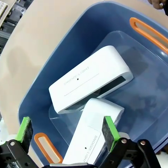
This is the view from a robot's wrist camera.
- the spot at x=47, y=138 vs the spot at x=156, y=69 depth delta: 4.0 cm
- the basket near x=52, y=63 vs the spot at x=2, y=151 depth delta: 13.9 cm
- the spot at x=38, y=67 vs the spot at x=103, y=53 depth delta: 18.8 cm
